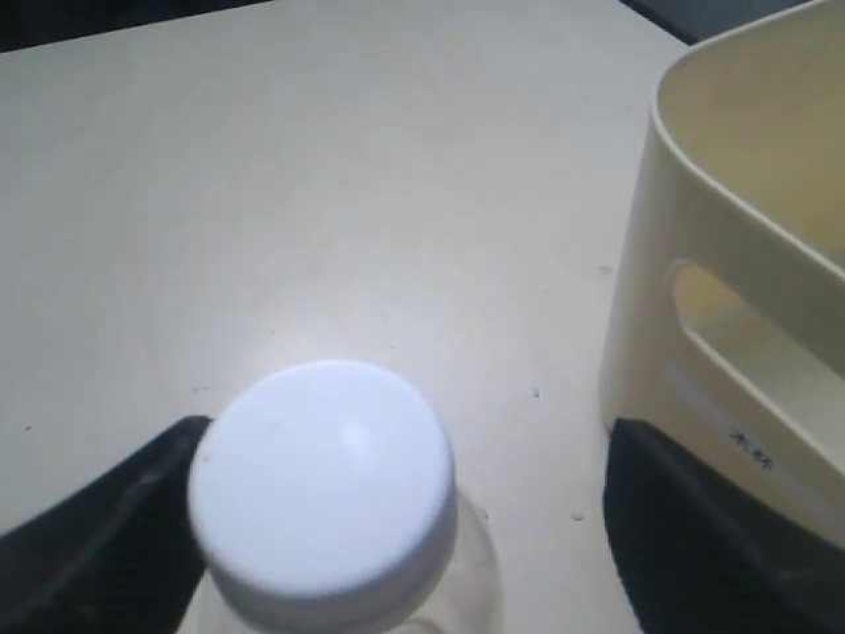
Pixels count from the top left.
[request] Distance from the end of the fingers to the white cap, please. [cm] Return JSON.
[reply] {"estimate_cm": 3.8}
